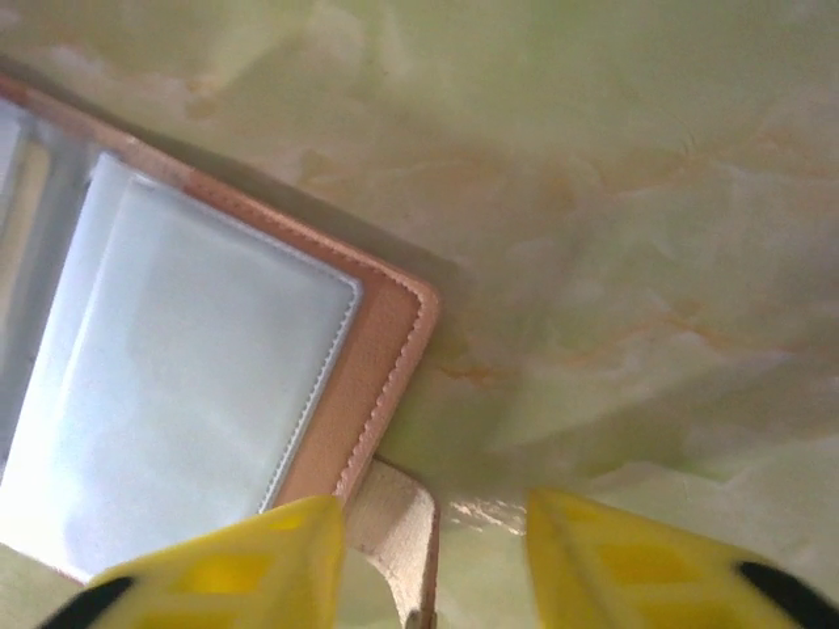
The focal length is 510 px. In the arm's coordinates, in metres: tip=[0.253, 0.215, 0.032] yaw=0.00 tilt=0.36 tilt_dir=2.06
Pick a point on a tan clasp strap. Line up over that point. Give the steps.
Tan clasp strap: at (400, 518)
Where the gripper would land: (448, 470)
Gap right in the picture ≈ -0.011 m
Gap up in the picture ≈ -0.010 m
Picture right, in the arm's axes = (cos(yaw), sin(yaw)) = (cos(0.00), sin(0.00)) = (1.000, 0.000)
Picture up, in the arm's axes = (-sin(yaw), cos(yaw)) = (0.000, 1.000)
Move = gap right × picture right + gap up × picture up = -0.011 × (1.000, 0.000) + (-0.010) × (0.000, 1.000) = (-0.011, -0.010) m
Target = tip + move = (0.253, 0.215) + (-0.011, -0.010) = (0.242, 0.205) m
Length of the move = √((-0.011)² + (-0.010)²) = 0.015 m
Already lined up (within 0.02 m)? 0.015 < 0.02, so yes
